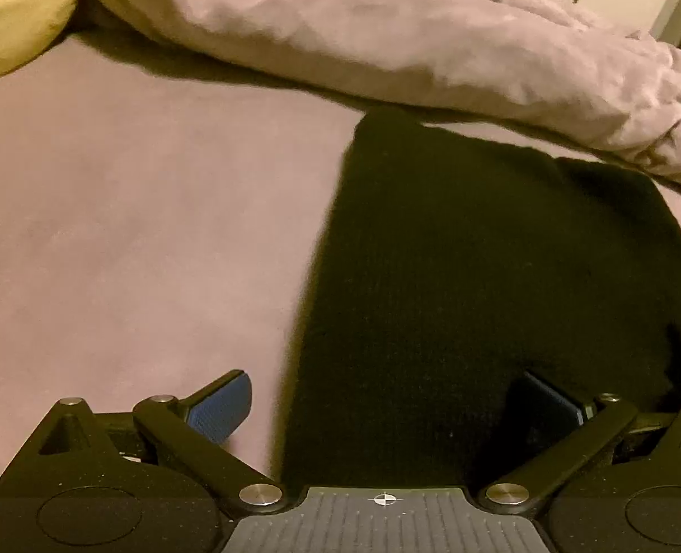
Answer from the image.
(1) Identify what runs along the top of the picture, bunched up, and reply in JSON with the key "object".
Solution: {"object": "crumpled pinkish bedding"}
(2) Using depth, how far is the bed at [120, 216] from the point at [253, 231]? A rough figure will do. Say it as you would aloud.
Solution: nine centimetres
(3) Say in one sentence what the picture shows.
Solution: A robot gripper with open jaws is positioned over a black piece of fabric lying on a pinkish bed, with rumpled bedding behind it and something yellow in the top left corner.
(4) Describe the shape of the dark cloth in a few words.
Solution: Roughly rectangular
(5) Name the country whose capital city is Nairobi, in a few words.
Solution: Kenya
